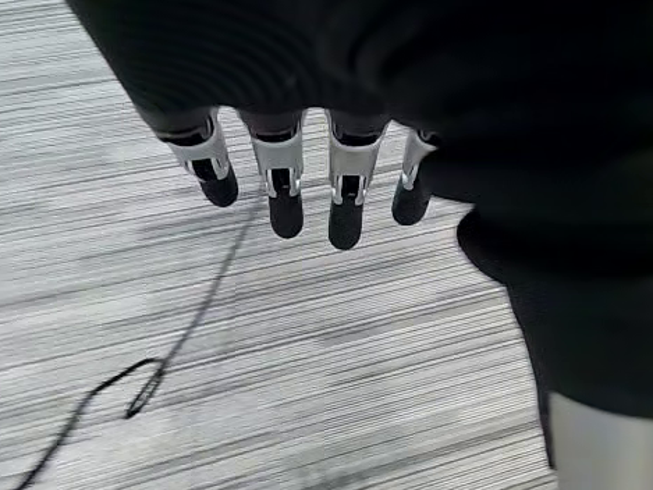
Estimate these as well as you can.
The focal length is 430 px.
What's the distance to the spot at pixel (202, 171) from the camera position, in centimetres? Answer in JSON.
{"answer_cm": 16.6}
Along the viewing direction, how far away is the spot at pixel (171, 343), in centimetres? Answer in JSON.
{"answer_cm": 59.3}
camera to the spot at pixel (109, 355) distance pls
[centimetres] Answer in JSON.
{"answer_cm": 58.7}
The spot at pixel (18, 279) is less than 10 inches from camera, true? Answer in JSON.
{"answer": false}
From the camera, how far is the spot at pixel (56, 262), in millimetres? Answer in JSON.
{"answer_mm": 627}
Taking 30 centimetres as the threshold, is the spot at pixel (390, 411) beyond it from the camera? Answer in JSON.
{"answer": true}
